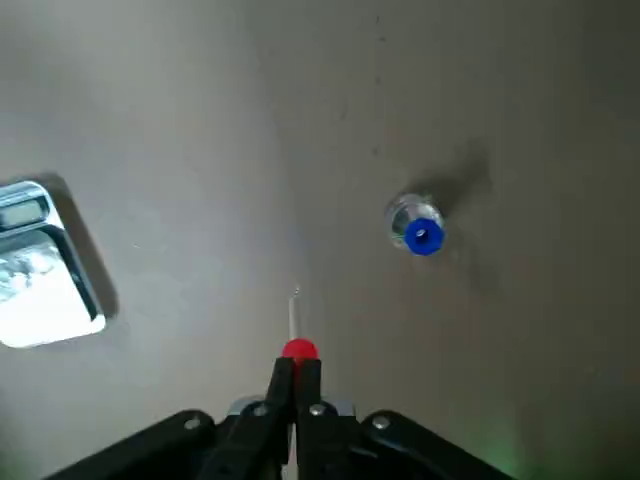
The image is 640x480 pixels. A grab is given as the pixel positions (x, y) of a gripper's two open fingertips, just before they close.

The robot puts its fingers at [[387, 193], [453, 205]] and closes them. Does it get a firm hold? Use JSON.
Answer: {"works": false, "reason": "slips"}

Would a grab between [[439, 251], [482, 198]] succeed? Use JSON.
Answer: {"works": false, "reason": "slips"}

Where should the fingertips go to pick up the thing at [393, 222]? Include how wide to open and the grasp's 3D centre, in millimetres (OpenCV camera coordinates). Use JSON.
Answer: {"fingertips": [[385, 225], [451, 229]], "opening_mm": 67, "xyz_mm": [98, -15, 392]}

